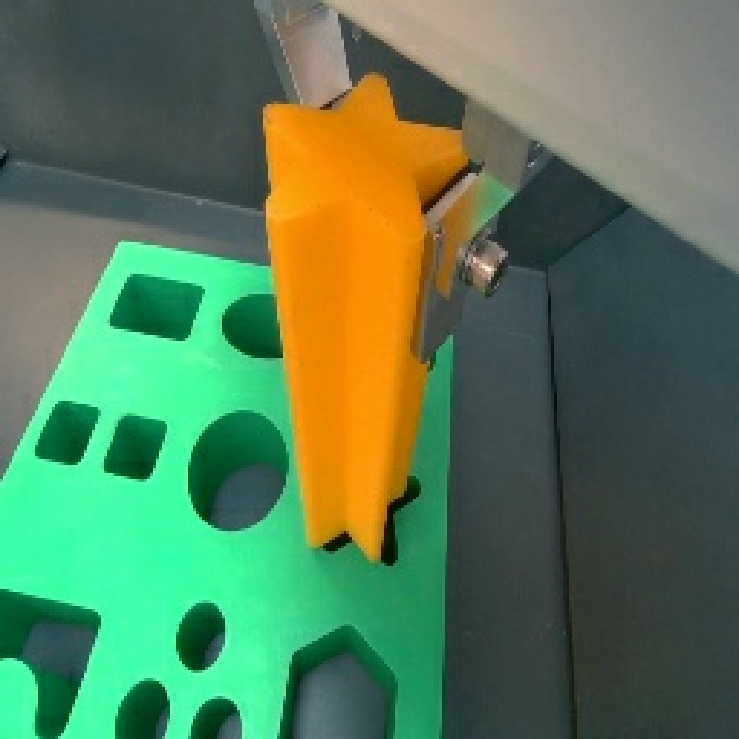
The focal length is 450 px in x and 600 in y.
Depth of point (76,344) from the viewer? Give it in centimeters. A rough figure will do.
27
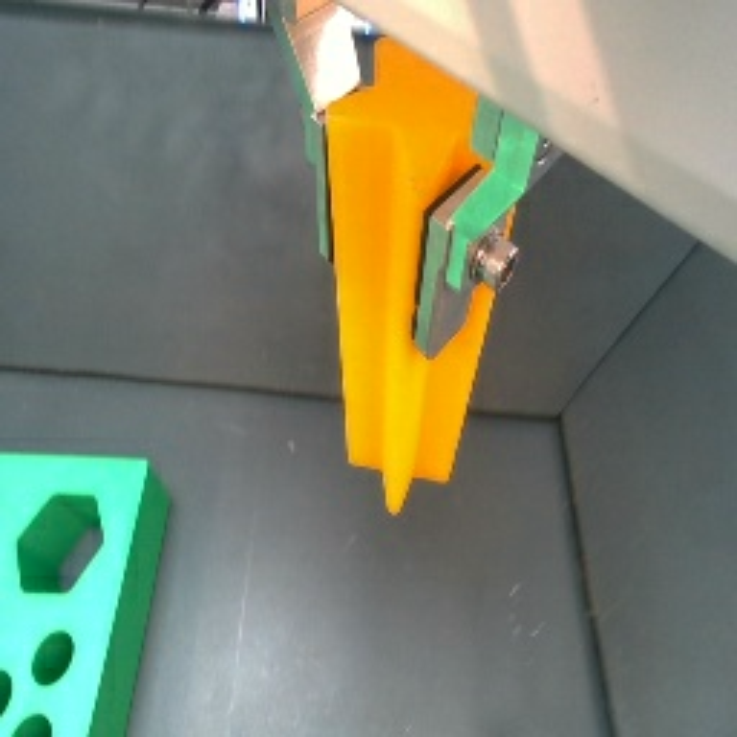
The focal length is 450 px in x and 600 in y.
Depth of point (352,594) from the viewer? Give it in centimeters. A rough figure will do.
32
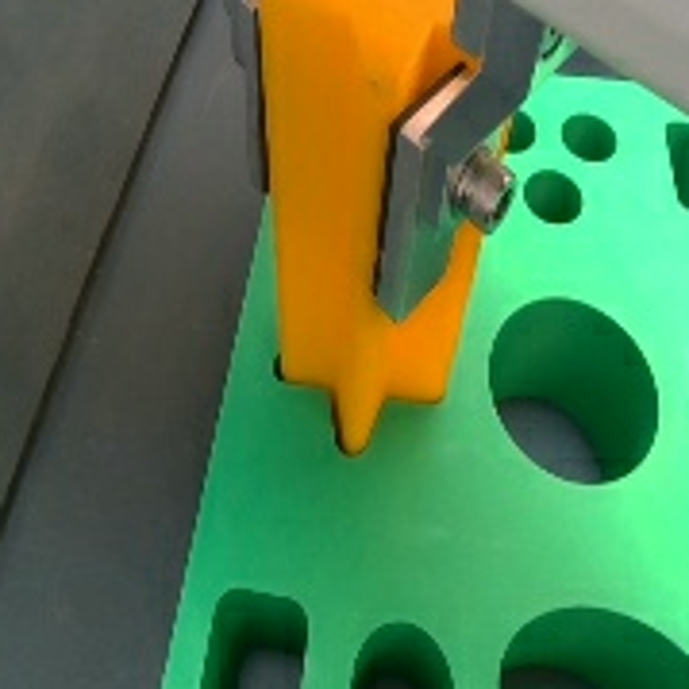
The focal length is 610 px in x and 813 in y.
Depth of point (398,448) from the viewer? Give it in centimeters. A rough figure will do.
19
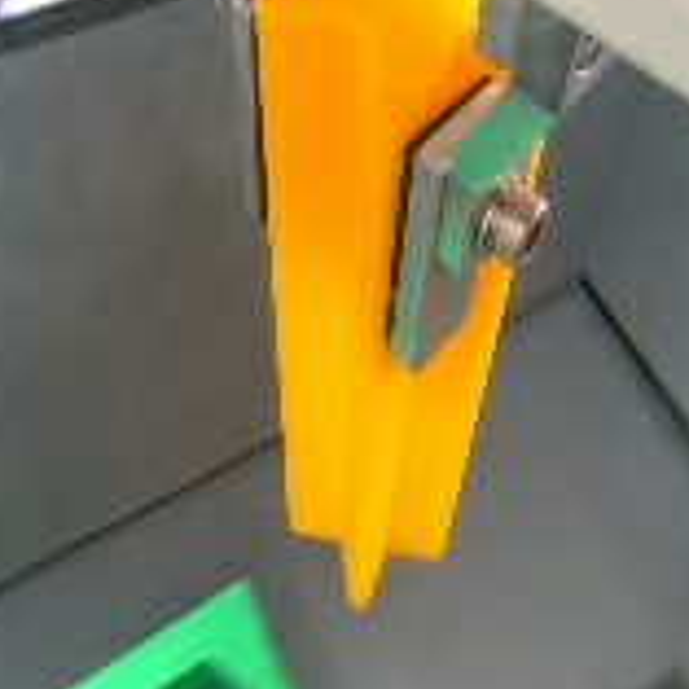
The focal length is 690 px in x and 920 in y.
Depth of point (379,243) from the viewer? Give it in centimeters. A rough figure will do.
14
